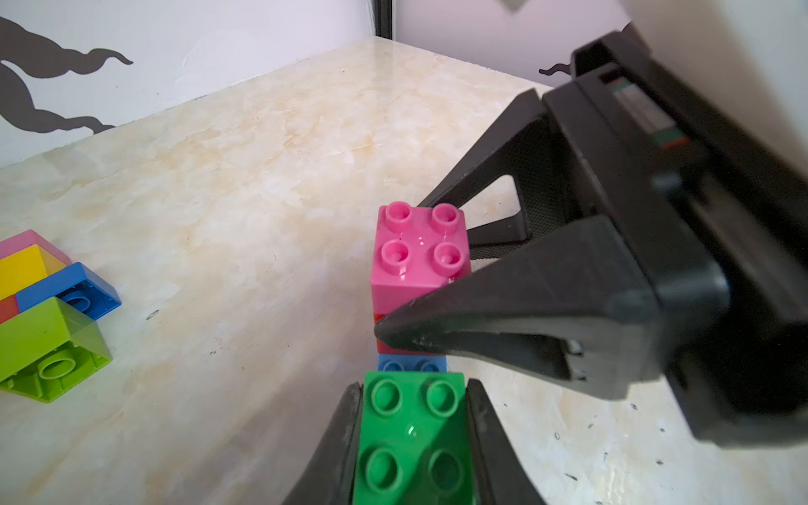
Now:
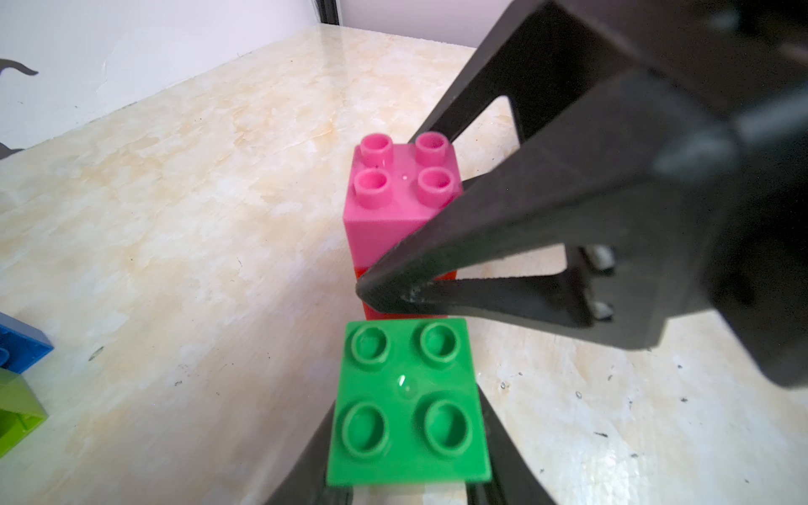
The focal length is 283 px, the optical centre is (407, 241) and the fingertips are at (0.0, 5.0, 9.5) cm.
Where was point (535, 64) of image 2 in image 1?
[538, 151]
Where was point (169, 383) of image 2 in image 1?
[206, 351]
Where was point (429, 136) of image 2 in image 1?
[444, 208]
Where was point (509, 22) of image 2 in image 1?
[515, 123]
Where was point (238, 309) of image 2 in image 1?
[268, 298]
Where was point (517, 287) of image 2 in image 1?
[512, 340]
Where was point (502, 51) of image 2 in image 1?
[507, 145]
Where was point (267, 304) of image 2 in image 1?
[293, 297]
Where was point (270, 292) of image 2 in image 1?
[296, 288]
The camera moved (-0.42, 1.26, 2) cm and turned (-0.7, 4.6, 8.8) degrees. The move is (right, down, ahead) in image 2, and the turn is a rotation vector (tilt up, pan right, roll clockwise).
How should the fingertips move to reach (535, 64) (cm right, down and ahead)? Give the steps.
Match in image 1: (538, 151)
Lens distortion: small
With the camera's turn undone = (538, 151) rotated by (0.7, -4.6, -8.8) degrees = (497, 133)
Parallax in y = 133 - 64 = 69 px
Pixels from centre = 133 - 241 = -108 px
Depth = (focal length · move down - pixels from centre · move ahead) / parallax = (283 · 1.26 - (-108) · 2) / 69 = (356.58 - (-216)) / 69 = 572.58 / 69 = 8.3 cm
Right of the camera ≈ 3.7 cm
Down from the camera ≈ -4.9 cm
Offset = (right, down, depth) - fingertips = (3.7, -4.9, 8.3) - (0.0, 5.0, 9.5) = (3.7, -9.9, -1.2) cm
Would closing now pinch that exact spot? no
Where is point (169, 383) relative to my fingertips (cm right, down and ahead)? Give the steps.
Match in image 1: (206, 351)
Lens distortion: small, but non-square pixels can throw off triangulation
Estimated depth ≈ 15.5 cm
Right of the camera ≈ -13.1 cm
Down from the camera ≈ 7.3 cm
Offset = (right, down, depth) - fingertips = (-13.1, 7.3, 15.5) - (0.0, 5.0, 9.5) = (-13.1, 2.3, 6.0) cm
Would closing now pinch that exact spot? no
